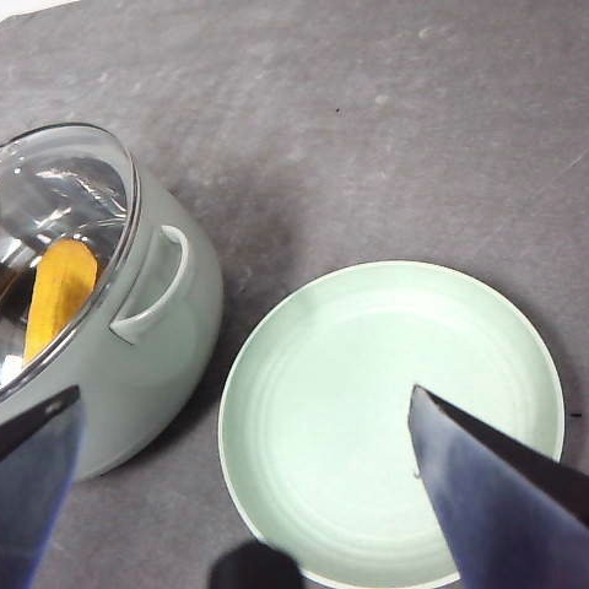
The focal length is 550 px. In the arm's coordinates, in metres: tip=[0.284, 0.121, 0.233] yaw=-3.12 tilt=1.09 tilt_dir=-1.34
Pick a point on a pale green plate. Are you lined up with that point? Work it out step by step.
Pale green plate: pixel (315, 448)
Spot straight below the gripper: (395, 581)
Error right in the image: about -0.038 m
Error up in the image: about 0.079 m
Image right, in the arm's axes = (cos(yaw), sin(yaw)) = (cos(-3.12), sin(-3.12)) = (-1.000, -0.022)
Image up, in the arm's axes = (-sin(yaw), cos(yaw)) = (0.022, -1.000)
Move = error right * image right + error up * image up = -0.038 * (-1.000, -0.022) + 0.079 * (0.022, -1.000) = (0.040, -0.078) m
New position = tip + move = (0.284, 0.121) + (0.040, -0.078) = (0.324, 0.043) m
Distance to move = sqrt(0.040^2 + (-0.078)^2) = 0.088 m
Lined up (within 0.02 m)? 0.088 >= 0.02, so no
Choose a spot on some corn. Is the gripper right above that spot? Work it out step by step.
Corn: pixel (64, 281)
Spot straight below the gripper: (395, 581)
Error right in the image: about -0.200 m
Error up in the image: about 0.201 m
Image right, in the arm's axes = (cos(yaw), sin(yaw)) = (cos(-3.12), sin(-3.12)) = (-1.000, -0.022)
Image up, in the arm's axes = (-sin(yaw), cos(yaw)) = (0.022, -1.000)
Move = error right * image right + error up * image up = -0.200 * (-1.000, -0.022) + 0.201 * (0.022, -1.000) = (0.204, -0.197) m
New position = tip + move = (0.284, 0.121) + (0.204, -0.197) = (0.488, -0.076) m
Distance to move = sqrt(0.204^2 + (-0.197)^2) = 0.284 m
Lined up (within 0.02 m)? 0.284 >= 0.02, so no
